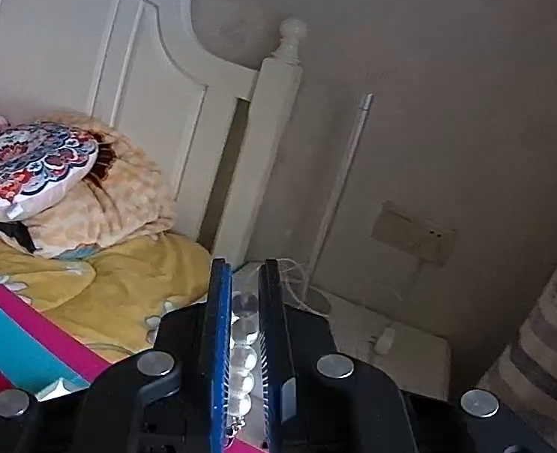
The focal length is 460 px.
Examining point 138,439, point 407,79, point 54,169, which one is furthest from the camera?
point 407,79

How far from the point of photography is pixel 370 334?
95.1 centimetres

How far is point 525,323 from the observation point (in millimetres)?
726

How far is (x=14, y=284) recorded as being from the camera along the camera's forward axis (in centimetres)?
75.7

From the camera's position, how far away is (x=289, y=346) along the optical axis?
0.09 m

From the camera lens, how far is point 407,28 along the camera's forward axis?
2.901ft

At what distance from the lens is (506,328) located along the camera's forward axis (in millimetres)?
960

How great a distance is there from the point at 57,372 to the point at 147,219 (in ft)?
2.10

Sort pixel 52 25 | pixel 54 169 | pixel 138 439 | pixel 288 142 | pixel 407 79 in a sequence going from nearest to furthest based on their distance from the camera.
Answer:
pixel 138 439 < pixel 54 169 < pixel 407 79 < pixel 288 142 < pixel 52 25

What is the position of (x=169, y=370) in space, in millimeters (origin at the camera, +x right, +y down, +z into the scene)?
(-19, 26, 78)

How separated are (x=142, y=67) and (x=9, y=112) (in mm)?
580

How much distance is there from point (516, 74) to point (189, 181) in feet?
2.59

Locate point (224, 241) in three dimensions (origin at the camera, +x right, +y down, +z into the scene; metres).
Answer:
(-0.127, 0.037, 1.090)

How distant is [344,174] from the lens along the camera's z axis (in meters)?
0.92

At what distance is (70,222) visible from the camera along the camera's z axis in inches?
34.28

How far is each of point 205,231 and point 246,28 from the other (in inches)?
19.52

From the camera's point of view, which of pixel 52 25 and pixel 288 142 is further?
pixel 52 25

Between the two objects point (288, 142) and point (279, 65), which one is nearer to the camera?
point (279, 65)

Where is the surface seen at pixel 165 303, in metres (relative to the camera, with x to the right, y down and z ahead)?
(-0.216, 0.152, 0.871)

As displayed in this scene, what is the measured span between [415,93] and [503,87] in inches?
7.55

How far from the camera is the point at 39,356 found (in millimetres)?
430

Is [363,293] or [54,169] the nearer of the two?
[54,169]

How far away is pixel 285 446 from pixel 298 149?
3.224ft
